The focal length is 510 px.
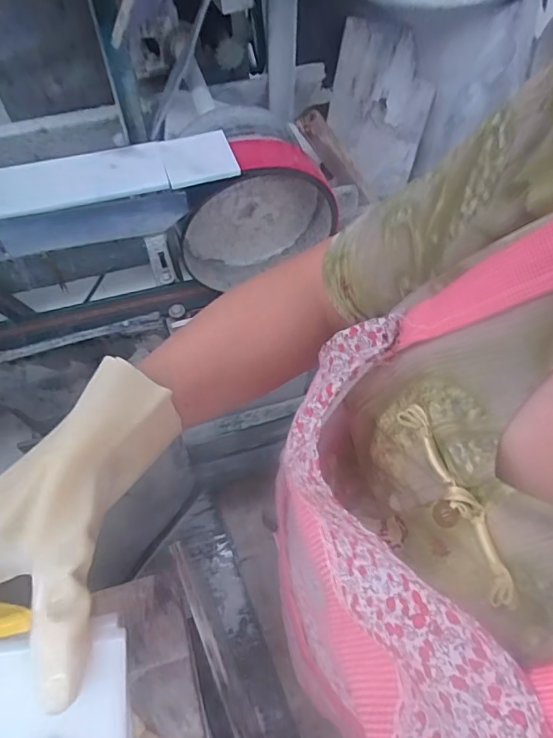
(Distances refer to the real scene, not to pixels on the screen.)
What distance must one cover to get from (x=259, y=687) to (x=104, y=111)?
1363mm

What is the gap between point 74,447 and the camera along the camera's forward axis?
247 mm

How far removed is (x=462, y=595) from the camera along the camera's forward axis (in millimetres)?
196

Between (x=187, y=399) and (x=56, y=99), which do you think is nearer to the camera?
(x=187, y=399)

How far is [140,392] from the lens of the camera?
26.6cm

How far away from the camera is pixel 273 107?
1.286 metres

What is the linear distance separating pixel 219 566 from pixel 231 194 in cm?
82.1

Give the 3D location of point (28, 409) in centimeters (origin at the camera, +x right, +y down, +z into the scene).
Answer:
(-44.1, 7.1, 90.2)

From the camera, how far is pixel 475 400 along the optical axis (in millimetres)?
189

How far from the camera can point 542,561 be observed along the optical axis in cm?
16.9

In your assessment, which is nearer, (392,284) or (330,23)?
(392,284)

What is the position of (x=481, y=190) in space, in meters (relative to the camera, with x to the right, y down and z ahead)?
(0.089, -0.078, 0.220)

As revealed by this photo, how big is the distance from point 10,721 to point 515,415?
253 mm

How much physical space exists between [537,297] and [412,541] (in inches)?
4.55

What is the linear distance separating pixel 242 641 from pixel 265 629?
0.192 ft

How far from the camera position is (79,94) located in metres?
1.399

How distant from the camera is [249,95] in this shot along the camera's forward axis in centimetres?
122.7

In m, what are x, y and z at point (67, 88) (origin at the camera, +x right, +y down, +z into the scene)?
(-0.561, -0.753, 1.359)

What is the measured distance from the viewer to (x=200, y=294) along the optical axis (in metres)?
0.989

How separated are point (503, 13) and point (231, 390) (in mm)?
1372

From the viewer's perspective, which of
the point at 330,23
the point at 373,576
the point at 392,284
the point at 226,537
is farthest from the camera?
the point at 330,23

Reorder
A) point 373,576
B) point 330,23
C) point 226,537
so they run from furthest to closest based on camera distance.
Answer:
point 330,23, point 226,537, point 373,576
